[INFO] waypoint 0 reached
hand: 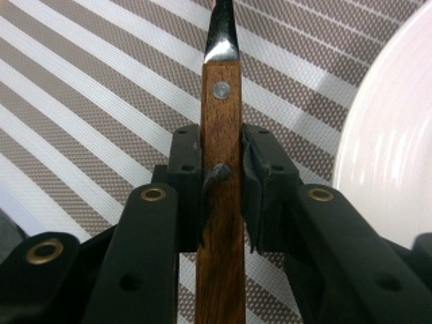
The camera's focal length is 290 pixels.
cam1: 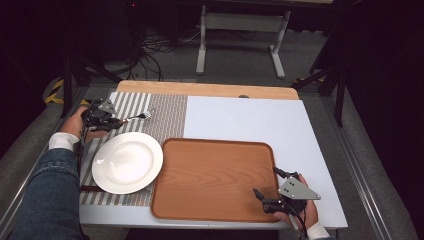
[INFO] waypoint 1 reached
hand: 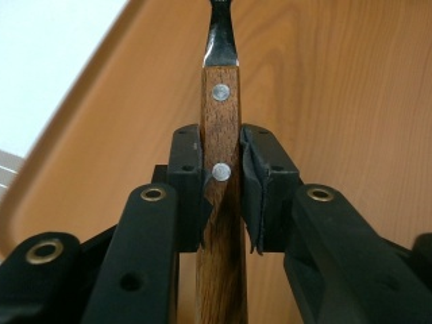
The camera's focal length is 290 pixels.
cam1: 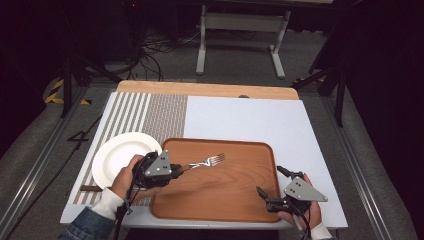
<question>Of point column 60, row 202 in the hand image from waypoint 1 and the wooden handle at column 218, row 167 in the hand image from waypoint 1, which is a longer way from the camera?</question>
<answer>point column 60, row 202 in the hand image from waypoint 1</answer>
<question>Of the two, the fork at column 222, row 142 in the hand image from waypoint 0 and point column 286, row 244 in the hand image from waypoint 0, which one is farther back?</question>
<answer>the fork at column 222, row 142 in the hand image from waypoint 0</answer>
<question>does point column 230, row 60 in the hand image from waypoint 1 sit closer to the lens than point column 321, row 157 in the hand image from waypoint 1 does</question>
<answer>yes</answer>
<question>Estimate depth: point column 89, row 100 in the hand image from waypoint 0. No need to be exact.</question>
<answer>17cm</answer>
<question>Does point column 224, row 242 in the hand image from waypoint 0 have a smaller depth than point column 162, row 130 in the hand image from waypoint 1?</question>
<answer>yes</answer>
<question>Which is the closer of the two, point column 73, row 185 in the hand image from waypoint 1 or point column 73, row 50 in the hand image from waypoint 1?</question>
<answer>point column 73, row 185 in the hand image from waypoint 1</answer>
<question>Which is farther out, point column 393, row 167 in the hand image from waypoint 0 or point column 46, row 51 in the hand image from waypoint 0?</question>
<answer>point column 46, row 51 in the hand image from waypoint 0</answer>
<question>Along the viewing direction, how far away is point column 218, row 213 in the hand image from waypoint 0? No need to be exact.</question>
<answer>10cm</answer>
